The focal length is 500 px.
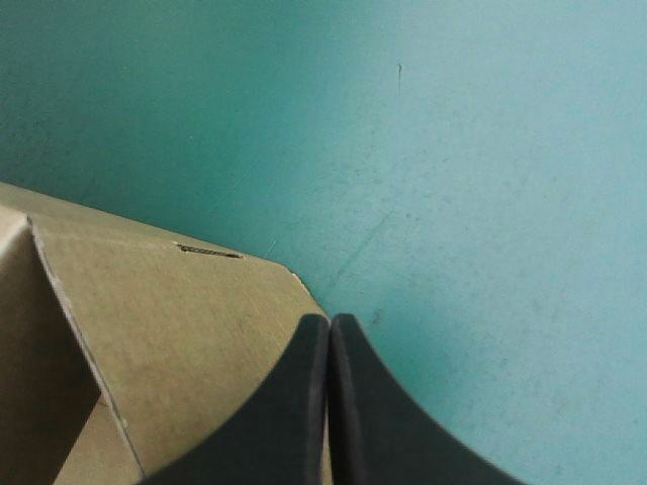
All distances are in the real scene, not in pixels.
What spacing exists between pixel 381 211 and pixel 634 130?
0.138 meters

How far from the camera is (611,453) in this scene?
24.0 centimetres

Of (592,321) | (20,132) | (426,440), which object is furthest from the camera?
(20,132)

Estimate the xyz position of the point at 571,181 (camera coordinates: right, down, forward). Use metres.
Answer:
(0.131, -0.020, 0.265)

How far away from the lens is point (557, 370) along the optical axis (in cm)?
25.0

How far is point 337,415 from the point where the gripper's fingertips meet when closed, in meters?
0.033

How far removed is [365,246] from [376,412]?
199 mm

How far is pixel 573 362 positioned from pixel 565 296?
0.032 meters

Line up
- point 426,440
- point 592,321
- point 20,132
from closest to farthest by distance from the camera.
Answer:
point 426,440 → point 592,321 → point 20,132

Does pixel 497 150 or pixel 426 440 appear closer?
pixel 426 440

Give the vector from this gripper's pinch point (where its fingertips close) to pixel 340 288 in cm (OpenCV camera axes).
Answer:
(0.8, 0.6, 15.1)

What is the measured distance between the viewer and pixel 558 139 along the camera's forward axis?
0.885ft

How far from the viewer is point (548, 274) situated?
10.19 inches

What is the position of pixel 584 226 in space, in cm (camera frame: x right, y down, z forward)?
(13.5, 0.4, 26.0)

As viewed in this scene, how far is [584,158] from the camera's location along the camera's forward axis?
0.266 m

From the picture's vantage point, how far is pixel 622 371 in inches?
9.68

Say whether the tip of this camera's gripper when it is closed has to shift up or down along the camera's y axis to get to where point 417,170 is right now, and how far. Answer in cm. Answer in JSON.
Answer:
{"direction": "up", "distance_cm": 5.9}

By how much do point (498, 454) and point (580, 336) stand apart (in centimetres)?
7.1

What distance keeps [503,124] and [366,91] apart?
7.9cm

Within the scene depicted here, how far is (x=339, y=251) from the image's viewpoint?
0.909 feet

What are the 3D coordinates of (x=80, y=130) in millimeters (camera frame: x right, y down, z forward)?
(-151, -55, 315)

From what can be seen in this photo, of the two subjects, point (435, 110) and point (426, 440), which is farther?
point (435, 110)

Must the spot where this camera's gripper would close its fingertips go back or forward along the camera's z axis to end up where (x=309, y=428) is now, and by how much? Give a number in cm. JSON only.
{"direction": "back", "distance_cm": 5.0}

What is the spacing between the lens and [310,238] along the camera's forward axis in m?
0.281

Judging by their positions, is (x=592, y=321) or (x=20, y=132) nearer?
(x=592, y=321)

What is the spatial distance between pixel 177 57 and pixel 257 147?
0.080 metres

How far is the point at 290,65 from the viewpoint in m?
0.301
